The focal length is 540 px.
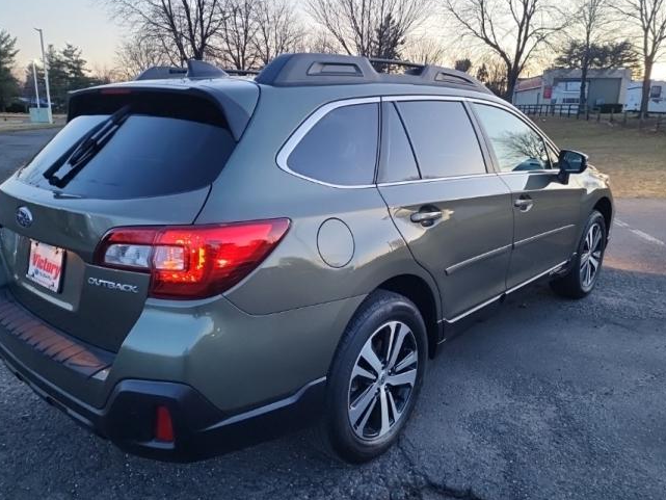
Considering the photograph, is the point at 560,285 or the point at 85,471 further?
the point at 560,285

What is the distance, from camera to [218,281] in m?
1.84

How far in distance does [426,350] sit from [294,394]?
95cm

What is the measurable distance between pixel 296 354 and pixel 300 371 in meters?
0.08

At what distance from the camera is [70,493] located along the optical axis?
2312mm

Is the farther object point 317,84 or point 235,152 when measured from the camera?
point 317,84

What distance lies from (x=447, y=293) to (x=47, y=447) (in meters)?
2.16

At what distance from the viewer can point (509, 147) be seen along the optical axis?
12.1 ft

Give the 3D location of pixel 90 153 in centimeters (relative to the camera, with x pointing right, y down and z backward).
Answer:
(-106, -42, -232)

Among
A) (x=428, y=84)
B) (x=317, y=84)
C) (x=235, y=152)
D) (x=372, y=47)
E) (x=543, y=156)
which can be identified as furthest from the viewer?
(x=372, y=47)

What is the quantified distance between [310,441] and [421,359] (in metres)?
0.70

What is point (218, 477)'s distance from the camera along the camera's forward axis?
2444 millimetres

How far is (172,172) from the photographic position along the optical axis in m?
1.99

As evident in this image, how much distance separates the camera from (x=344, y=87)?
98.5 inches

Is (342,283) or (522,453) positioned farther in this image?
(522,453)

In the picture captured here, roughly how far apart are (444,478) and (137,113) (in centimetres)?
212

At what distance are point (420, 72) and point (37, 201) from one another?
2.15 metres

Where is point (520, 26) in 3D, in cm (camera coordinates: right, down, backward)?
(1159, -1387, -3314)

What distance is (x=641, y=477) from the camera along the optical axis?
98.4 inches

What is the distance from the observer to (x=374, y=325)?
2.37 m

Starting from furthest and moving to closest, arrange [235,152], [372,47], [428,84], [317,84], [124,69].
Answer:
[124,69], [372,47], [428,84], [317,84], [235,152]

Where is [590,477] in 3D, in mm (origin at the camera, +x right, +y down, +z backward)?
(1169, 1032, -2489)

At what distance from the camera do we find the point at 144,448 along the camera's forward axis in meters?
1.91
